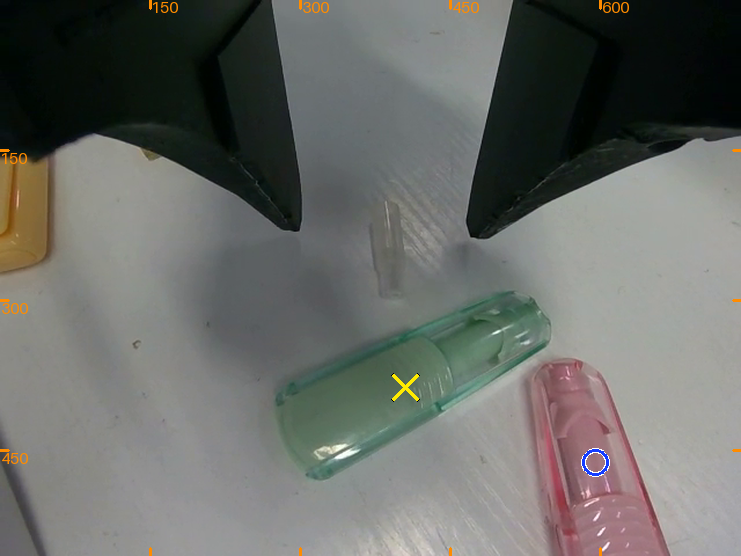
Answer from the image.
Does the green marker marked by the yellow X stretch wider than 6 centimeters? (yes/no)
No.
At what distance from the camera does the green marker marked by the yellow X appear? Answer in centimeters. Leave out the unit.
12.5
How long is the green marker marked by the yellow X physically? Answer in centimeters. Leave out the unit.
8.4
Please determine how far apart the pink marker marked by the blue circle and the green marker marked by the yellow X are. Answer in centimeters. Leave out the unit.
5.3
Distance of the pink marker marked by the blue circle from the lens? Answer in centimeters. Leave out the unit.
11.8
